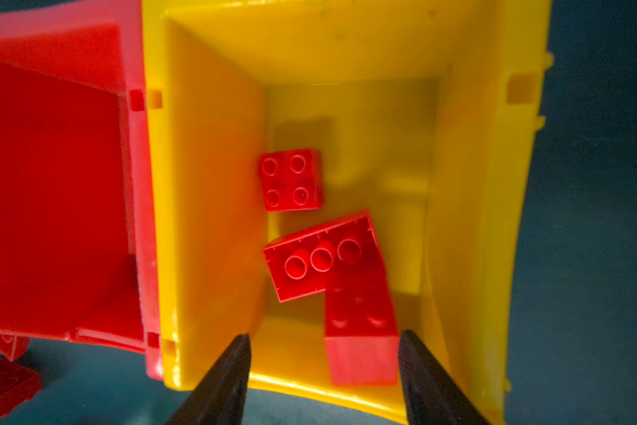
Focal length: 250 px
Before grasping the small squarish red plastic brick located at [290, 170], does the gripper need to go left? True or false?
true

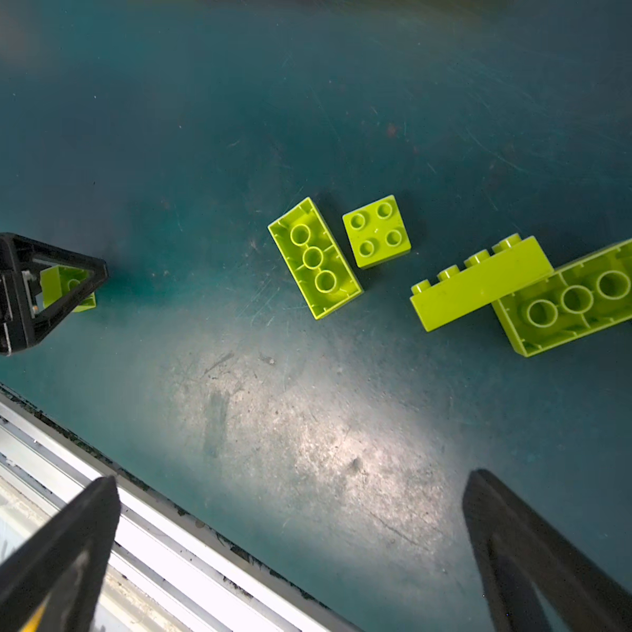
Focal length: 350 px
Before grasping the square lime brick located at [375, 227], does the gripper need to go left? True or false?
false

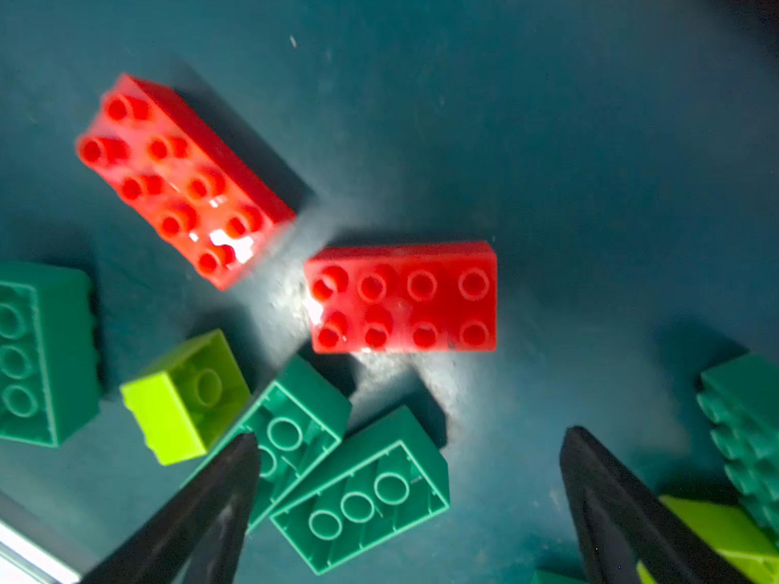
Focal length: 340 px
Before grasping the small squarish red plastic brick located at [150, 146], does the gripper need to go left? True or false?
true

